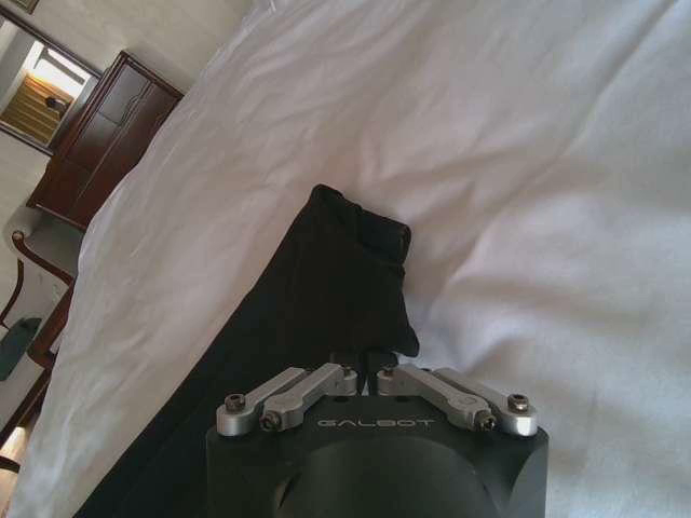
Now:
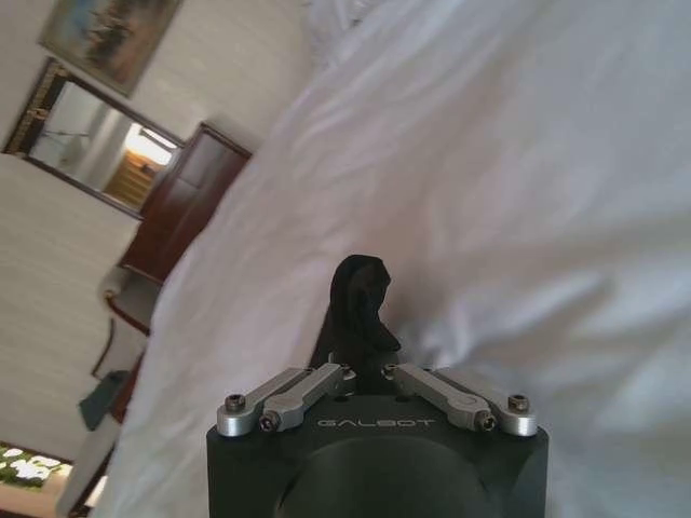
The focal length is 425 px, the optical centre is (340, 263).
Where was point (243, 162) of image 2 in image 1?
[172, 101]
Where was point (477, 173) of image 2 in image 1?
[402, 118]
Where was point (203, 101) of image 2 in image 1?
[123, 28]
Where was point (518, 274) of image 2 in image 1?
[426, 192]
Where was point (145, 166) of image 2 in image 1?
[50, 97]
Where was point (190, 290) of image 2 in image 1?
[124, 227]
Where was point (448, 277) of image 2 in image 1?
[376, 198]
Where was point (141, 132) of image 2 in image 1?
[44, 55]
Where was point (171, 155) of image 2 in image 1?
[83, 86]
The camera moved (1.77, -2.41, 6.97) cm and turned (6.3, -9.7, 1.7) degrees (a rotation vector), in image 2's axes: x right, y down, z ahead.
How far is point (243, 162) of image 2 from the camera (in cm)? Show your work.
Match in image 1: (172, 101)
Lens distortion: small
With the camera's turn undone = (172, 101) rotated by (-6.3, 9.7, -1.7) degrees = (251, 163)
Parallax in x = 251 − 243 = 8 px, too small to triangulate
Depth ≈ 288.0 cm
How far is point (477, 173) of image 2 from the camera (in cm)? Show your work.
Match in image 1: (402, 118)
Lens distortion: small
With the camera's turn undone = (402, 118) rotated by (-6.3, 9.7, -1.7) degrees = (471, 161)
Parallax in y = 161 − 173 = -12 px
Pixels from centre = 161 − 263 = -102 px
Depth = (focal length × move down − pixels from centre × move ahead) / parallax = (425 × (-2.41) − (-102) × 6.97) / (-12) = (-1024.25 − (-710.94)) / (-12) = -313.31 / (-12) = 26.1 cm
